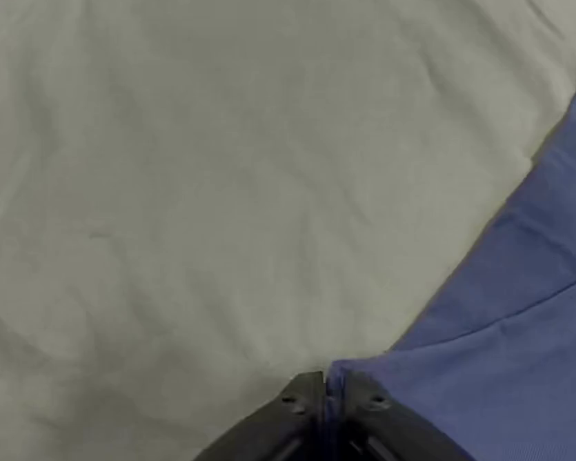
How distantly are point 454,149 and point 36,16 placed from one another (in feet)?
1.00

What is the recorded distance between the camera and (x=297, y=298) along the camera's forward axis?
0.15 meters

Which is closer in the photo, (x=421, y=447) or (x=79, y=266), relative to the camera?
(x=421, y=447)

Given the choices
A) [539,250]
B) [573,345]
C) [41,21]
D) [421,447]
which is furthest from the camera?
[41,21]

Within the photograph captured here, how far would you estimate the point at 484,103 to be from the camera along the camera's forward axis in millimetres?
196

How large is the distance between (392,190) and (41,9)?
0.29 meters

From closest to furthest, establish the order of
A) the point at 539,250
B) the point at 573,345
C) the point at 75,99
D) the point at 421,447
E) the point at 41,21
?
the point at 421,447
the point at 573,345
the point at 539,250
the point at 75,99
the point at 41,21

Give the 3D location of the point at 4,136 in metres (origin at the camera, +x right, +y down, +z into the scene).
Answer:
(-0.160, -0.048, 0.181)

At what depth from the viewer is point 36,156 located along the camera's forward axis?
6.94 inches

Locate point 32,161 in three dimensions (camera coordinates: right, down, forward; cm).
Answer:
(-13.3, -3.3, 17.5)

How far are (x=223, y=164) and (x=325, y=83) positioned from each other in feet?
0.24

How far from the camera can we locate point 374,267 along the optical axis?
0.505 ft

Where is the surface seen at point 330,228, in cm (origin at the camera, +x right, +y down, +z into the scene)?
(1.8, -0.1, 16.1)

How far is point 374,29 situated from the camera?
0.22 m

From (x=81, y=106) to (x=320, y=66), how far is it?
13.4cm

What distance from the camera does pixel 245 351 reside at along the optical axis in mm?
140

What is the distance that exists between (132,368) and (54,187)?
95mm

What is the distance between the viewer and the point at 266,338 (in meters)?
0.14

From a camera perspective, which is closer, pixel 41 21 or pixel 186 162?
pixel 186 162

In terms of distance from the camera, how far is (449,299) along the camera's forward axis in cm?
15.0

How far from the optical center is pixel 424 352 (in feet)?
0.46

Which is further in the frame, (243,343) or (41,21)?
(41,21)

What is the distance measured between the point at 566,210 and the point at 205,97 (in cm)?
19.5
